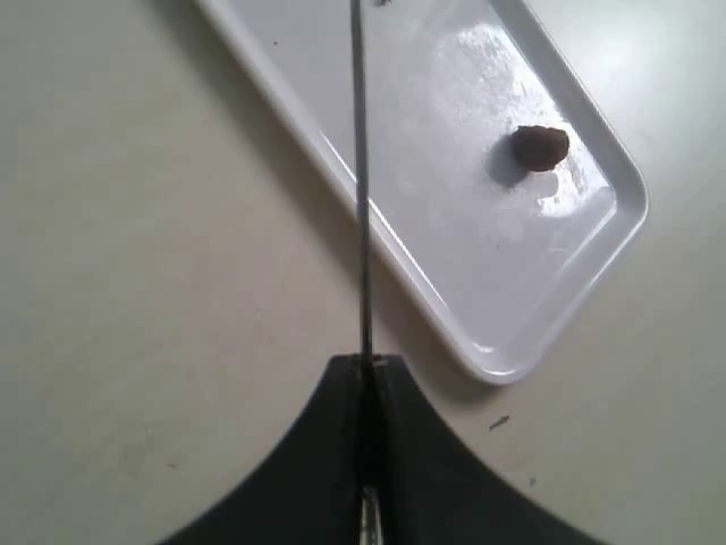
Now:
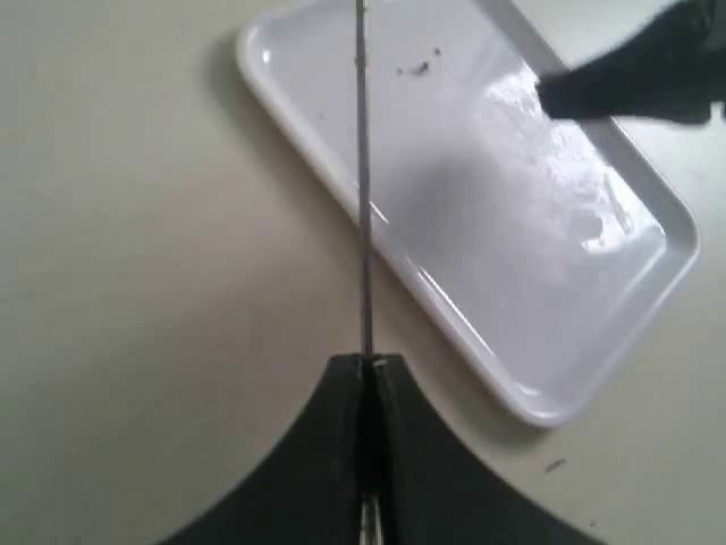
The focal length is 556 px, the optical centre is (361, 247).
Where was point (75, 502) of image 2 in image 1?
out of view
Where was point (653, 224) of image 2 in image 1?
[605, 184]
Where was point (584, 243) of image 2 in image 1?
[540, 201]
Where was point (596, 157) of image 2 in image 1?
[554, 111]
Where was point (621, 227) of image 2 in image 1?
[575, 186]
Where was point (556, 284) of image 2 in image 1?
[512, 241]
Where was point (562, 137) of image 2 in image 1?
[522, 88]
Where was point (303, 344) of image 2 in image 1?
[252, 298]
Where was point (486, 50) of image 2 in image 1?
out of view
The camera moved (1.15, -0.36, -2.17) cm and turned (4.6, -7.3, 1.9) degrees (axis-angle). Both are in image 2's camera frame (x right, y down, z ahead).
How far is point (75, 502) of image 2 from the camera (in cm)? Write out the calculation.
Same point in image 1: out of view, so can't triangulate
Depth by eye ≈ 20.0 cm
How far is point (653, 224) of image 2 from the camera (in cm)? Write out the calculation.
Same point in image 1: (605, 184)
Lens distortion: small
Without the rotation = (605, 184) rotated by (-4.6, 7.3, -1.9) degrees = (691, 216)
Parallax in x = 691 - 653 = 38 px
Pixels from centre = 691 - 361 = 330 px
Depth = (focal length * move right - pixels from centre * move ahead) / parallax = (556 * 1.15 - 330 * (-2.17)) / 38 = (639.4 - (-716.1)) / 38 = 1355.5 / 38 = 35.7 cm
